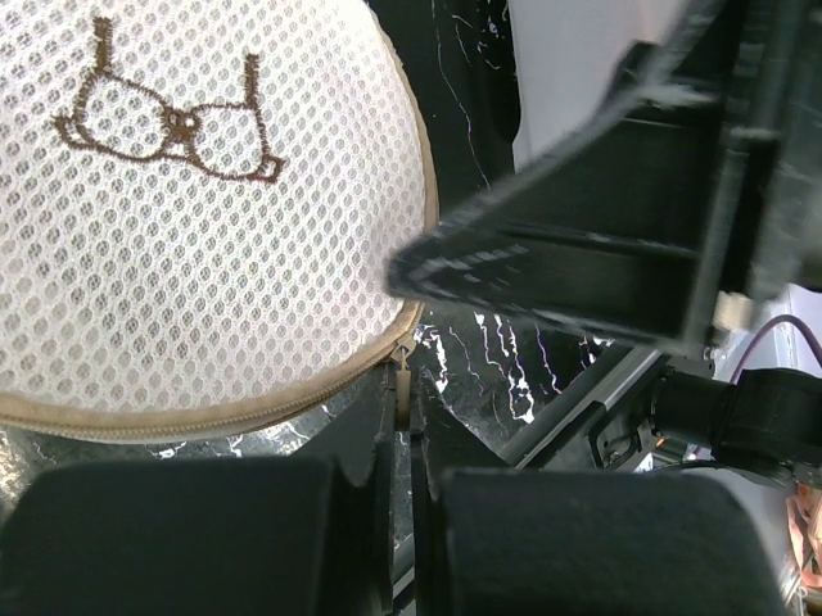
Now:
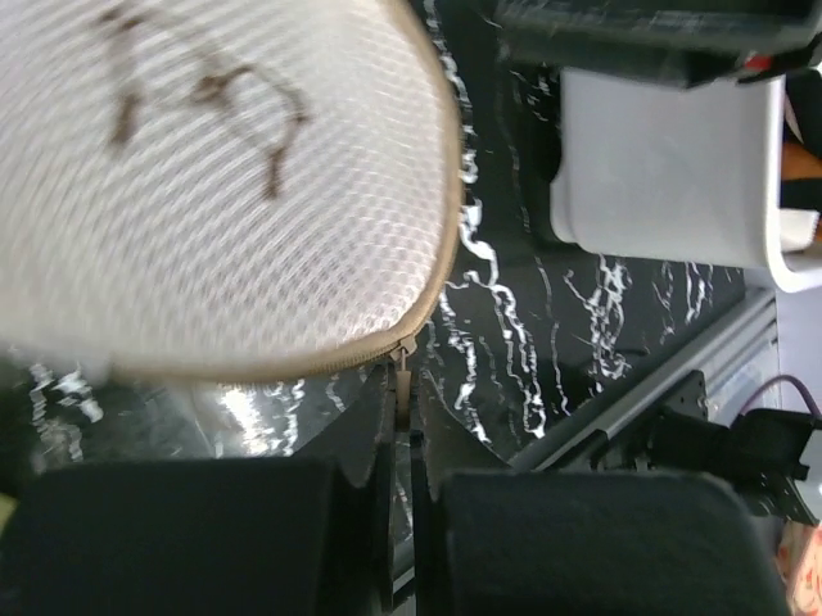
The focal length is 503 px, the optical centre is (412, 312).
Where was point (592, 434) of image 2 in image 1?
[589, 407]
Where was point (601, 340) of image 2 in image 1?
hidden
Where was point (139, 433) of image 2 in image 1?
hidden
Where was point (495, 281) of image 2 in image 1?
hidden
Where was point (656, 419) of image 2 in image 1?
[658, 381]
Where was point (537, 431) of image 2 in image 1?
[526, 417]
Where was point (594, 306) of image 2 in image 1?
hidden
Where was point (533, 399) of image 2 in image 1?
[518, 384]
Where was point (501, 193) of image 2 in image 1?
[458, 164]
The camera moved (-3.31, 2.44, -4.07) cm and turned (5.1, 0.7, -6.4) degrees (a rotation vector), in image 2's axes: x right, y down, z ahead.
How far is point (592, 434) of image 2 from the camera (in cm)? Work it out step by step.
Same point in image 1: (589, 407)
Lens distortion: small
With the camera's turn undone = (589, 407) rotated by (-5.1, -0.7, 6.4) degrees = (572, 473)
Disparity in y = 473 - 434 = 39 px
Pixels from centre = 473 - 312 = 161 px
Depth = (focal length * move down - pixels from centre * move ahead) / disparity = (503 * 2.44 - 161 * (-4.07)) / 39 = (1227.32 - (-655.27)) / 39 = 1882.59 / 39 = 48.3 cm
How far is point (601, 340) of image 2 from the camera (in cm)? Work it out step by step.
Same point in image 1: hidden, so can't triangulate
Depth ~ 46.5 cm
